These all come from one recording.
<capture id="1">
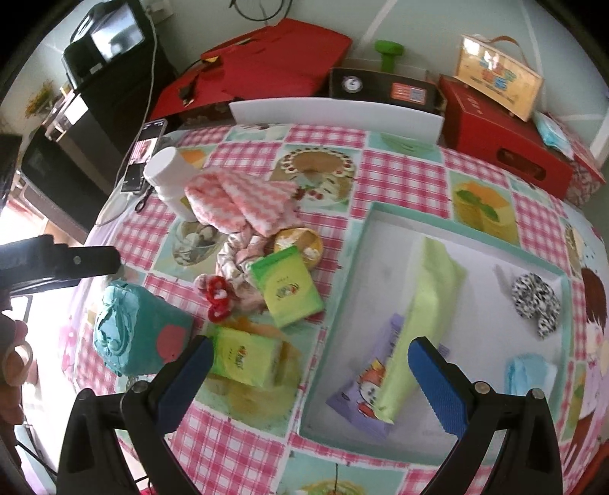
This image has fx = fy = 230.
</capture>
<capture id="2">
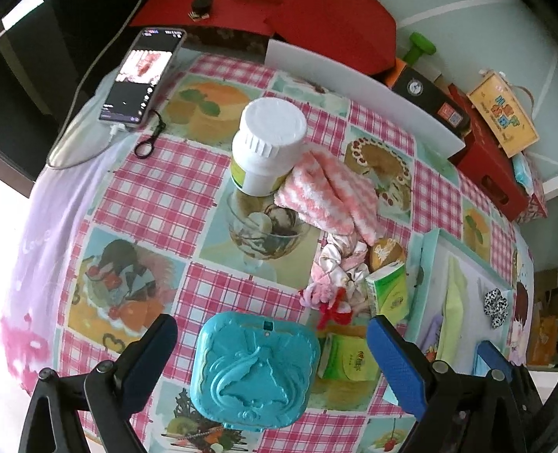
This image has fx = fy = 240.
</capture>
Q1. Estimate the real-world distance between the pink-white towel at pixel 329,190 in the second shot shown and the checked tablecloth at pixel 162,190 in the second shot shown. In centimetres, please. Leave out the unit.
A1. 17.1

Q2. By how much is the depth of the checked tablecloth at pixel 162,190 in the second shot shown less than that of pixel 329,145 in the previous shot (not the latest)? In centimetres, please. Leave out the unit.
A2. 8.0

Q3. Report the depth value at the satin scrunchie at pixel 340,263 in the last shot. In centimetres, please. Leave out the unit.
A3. 22.8

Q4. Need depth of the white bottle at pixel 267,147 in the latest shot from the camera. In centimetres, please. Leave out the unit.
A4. 16.3

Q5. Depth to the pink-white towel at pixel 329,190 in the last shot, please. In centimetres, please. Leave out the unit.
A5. 22.5

